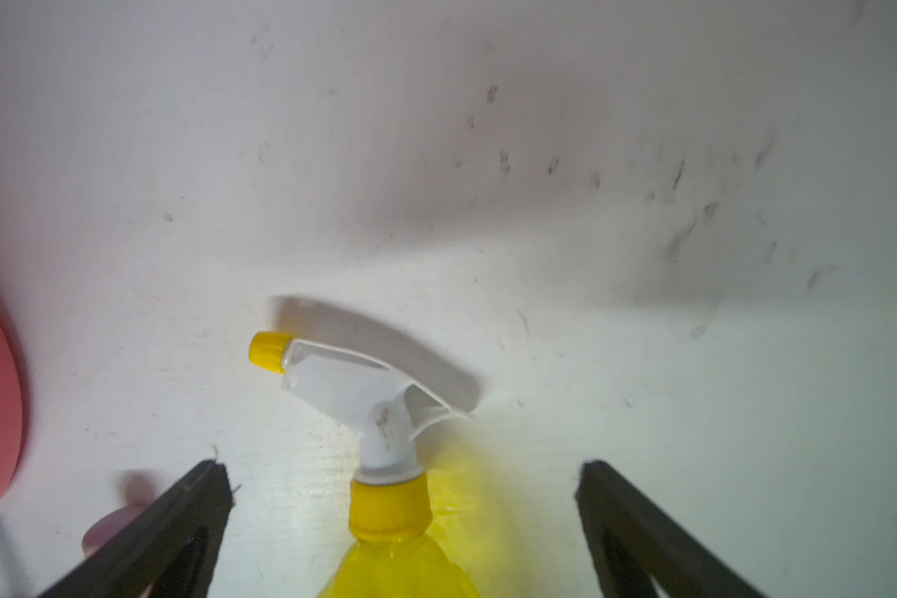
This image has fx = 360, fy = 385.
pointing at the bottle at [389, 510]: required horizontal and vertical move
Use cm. Shift it 0.6 centimetres to the left and 4.0 centimetres down.
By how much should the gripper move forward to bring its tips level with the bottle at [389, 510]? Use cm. 1.7 centimetres in the pointing direction.
